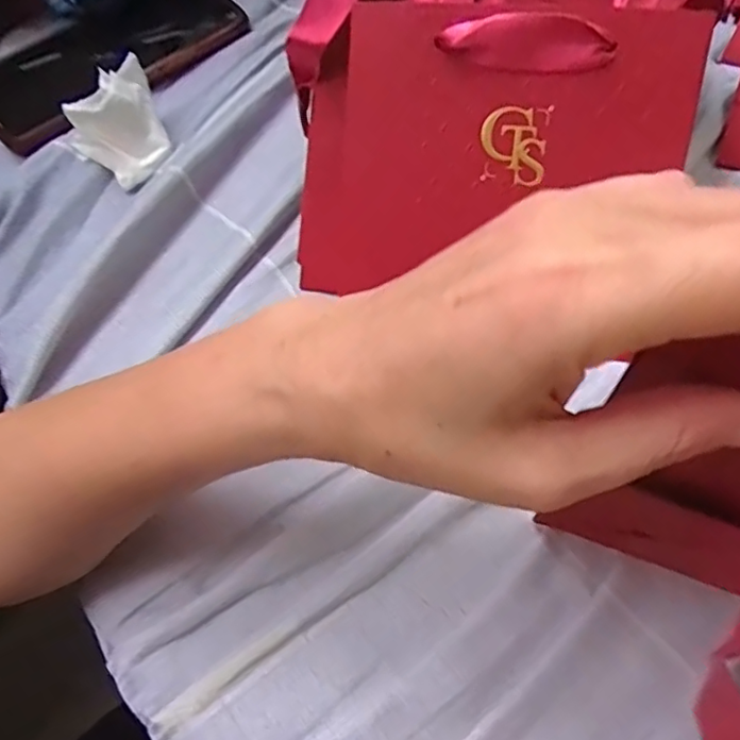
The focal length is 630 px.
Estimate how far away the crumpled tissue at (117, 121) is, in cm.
33.5
